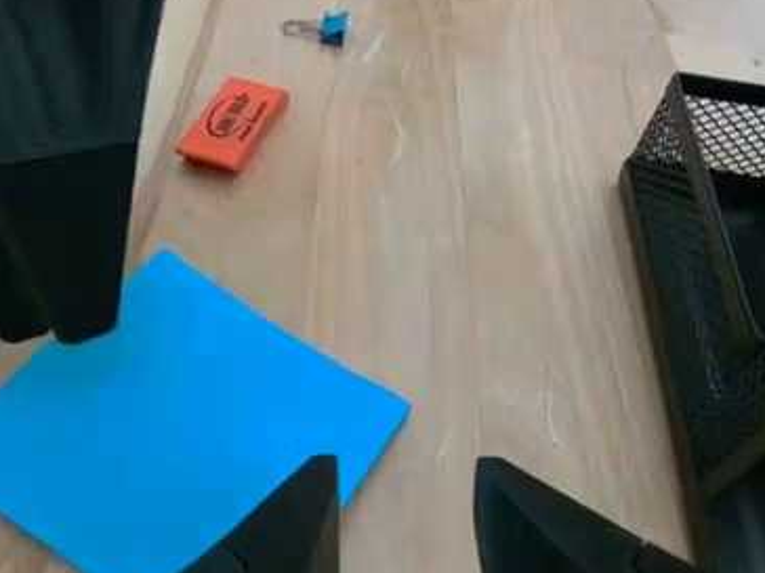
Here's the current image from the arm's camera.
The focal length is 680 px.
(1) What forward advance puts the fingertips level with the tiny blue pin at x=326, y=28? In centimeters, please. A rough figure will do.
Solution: 19 centimeters or so.
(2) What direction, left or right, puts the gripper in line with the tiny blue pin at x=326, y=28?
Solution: Going by the photo, left.
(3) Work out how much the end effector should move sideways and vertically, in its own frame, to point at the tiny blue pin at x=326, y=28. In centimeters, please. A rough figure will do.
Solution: Move the gripper 2 centimeters to the left and 9 centimeters up.
